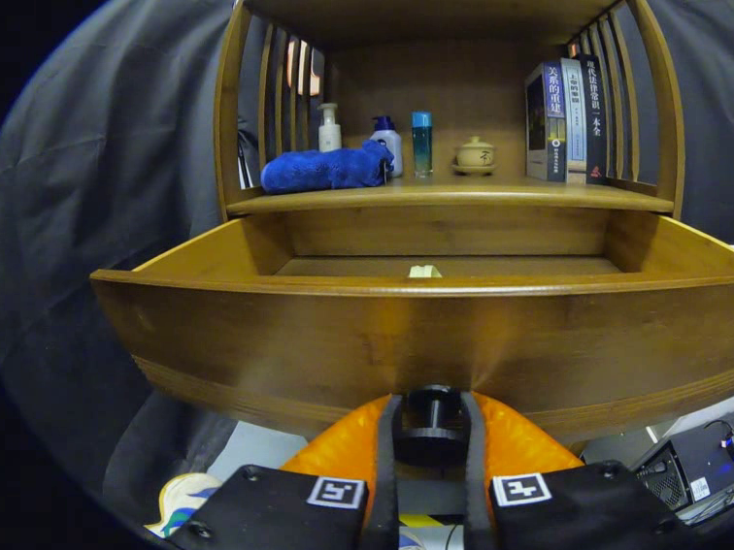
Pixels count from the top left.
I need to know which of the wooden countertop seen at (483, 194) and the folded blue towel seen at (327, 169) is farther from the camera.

Of the wooden countertop seen at (483, 194) and the folded blue towel seen at (327, 169), the one sitting further away is the folded blue towel.

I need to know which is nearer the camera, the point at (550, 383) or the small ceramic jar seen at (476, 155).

Checking the point at (550, 383) against the small ceramic jar seen at (476, 155), the one with less depth is the point at (550, 383).

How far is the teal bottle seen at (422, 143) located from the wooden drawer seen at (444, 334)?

Measured point to point, the teal bottle seen at (422, 143) and the wooden drawer seen at (444, 334) are 0.55 meters apart.

